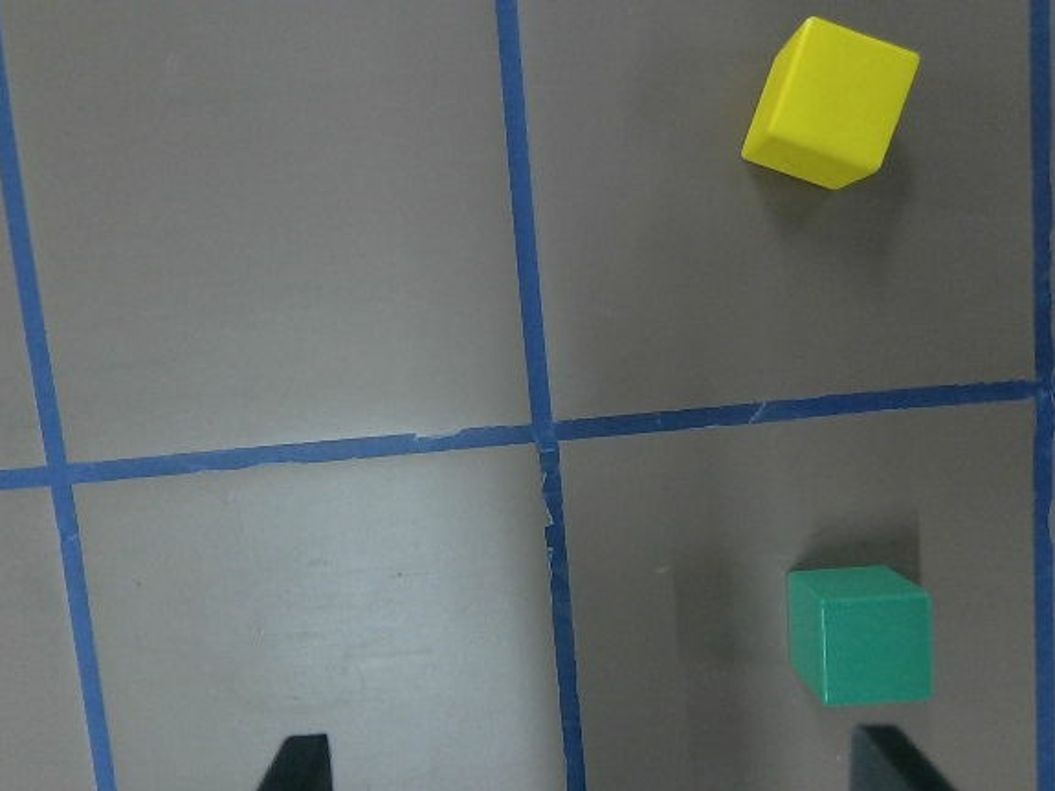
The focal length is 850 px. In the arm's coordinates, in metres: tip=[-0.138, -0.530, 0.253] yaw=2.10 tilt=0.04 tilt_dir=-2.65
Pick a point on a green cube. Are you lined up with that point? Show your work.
Green cube: at (861, 634)
Where the gripper would land: (547, 522)
Offset right in the picture ≈ 0.134 m
Offset up in the picture ≈ -0.044 m
Picture right, in the arm's axes = (cos(yaw), sin(yaw)) = (cos(2.10), sin(2.10)) = (-0.505, 0.863)
Picture up, in the arm's axes = (-sin(yaw), cos(yaw)) = (-0.863, -0.505)
Move = offset right · picture right + offset up · picture up = 0.134 · (-0.505, 0.863) + (-0.044) · (-0.863, -0.505) = (-0.030, 0.138) m
New position = tip + move = (-0.138, -0.530) + (-0.030, 0.138) = (-0.168, -0.392) m
Length of the move = √((-0.030)² + 0.138²) = 0.141 m
Lined up (within 0.02 m)? 0.141 ≥ 0.02, so no
